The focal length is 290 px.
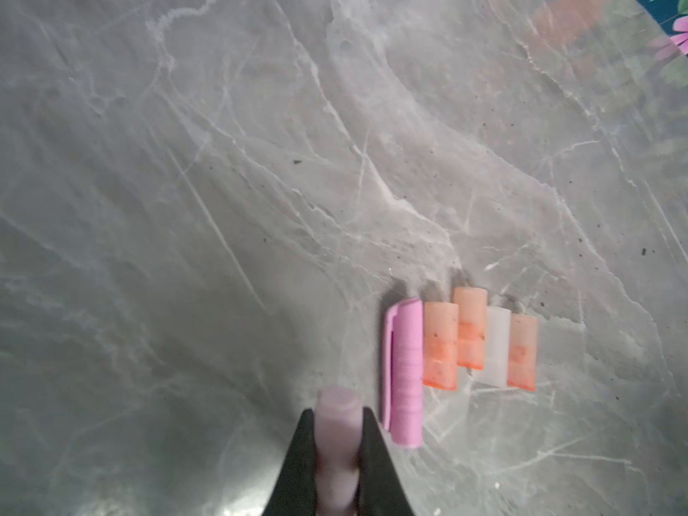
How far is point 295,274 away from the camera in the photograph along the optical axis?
0.12 m

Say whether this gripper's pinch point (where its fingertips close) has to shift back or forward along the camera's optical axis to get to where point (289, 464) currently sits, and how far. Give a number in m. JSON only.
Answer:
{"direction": "back", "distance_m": 0.027}

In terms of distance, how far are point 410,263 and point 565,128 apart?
6.69 inches

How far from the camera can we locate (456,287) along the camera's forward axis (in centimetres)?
15.3

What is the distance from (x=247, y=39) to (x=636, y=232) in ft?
1.01

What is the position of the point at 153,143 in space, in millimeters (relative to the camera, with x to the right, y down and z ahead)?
(-69, -39, 103)

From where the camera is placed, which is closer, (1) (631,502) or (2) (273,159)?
(2) (273,159)

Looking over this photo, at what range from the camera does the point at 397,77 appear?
0.15 metres

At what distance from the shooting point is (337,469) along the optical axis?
0.07 metres

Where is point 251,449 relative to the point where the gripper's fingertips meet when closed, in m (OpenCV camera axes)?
(-0.032, 0.014, 0.012)

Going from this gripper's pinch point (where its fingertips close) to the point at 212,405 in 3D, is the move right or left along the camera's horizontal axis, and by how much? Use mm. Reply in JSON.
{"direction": "left", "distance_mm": 45}

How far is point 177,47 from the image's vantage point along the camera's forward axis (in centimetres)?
11.0

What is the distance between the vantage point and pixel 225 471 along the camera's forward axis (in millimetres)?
101

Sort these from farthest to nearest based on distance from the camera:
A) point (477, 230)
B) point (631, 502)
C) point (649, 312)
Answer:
1. point (649, 312)
2. point (631, 502)
3. point (477, 230)

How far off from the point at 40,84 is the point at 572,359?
287mm

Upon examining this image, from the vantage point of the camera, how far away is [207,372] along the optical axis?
0.335 ft

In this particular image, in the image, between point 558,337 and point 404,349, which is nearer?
point 404,349

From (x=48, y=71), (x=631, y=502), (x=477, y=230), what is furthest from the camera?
(x=631, y=502)

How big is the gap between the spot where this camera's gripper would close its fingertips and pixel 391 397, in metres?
0.04

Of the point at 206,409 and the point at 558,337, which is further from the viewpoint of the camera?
the point at 558,337

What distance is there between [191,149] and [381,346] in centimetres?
10.9

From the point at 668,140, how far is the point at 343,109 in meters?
0.34

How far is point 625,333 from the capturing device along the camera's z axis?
21.4 cm

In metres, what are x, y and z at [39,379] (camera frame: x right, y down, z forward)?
(-0.091, 0.034, 0.084)

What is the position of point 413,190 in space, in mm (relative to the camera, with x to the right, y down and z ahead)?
(35, -32, 148)

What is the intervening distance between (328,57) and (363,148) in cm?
4.3

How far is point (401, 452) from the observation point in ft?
0.43
